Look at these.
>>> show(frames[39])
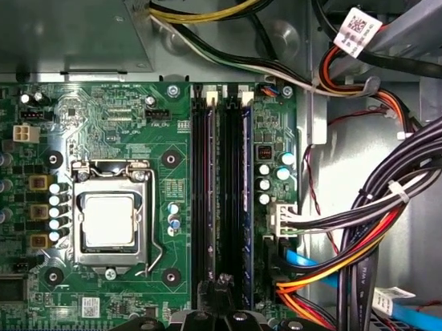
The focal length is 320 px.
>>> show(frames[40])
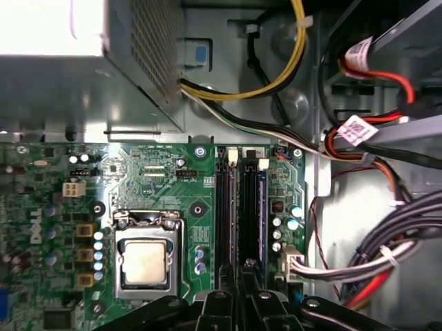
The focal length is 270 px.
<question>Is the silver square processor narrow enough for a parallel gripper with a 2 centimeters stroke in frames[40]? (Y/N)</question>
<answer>N.</answer>
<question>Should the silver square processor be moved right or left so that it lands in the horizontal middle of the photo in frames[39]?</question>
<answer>Right.</answer>
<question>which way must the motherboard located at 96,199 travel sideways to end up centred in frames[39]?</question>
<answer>Right.</answer>
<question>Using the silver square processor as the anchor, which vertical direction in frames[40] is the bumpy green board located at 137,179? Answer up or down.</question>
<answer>Up.</answer>
